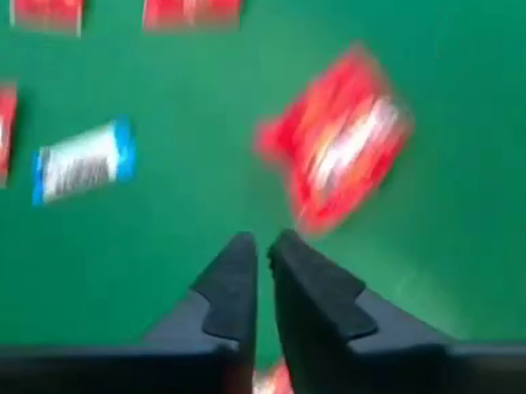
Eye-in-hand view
(1) Tell me how wide the red packet @ <334, 153> is.
Solution: 0.073 meters
(2) How far back from the lens is the red packet @ <334, 153>?
Solution: 0.236 meters
